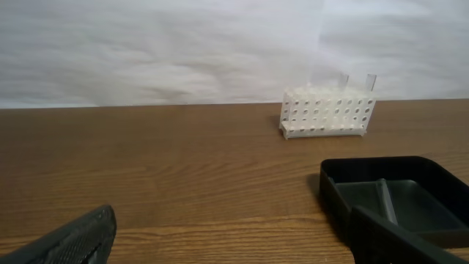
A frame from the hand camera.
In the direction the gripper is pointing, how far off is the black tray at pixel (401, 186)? The black tray at pixel (401, 186) is 23.8 centimetres ahead.
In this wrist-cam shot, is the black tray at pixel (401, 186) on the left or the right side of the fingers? Right.
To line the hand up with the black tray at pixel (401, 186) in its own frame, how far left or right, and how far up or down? The alignment correction needed for the black tray at pixel (401, 186) in the end effector's frame is 25.4 centimetres to the right and 16.6 centimetres down.
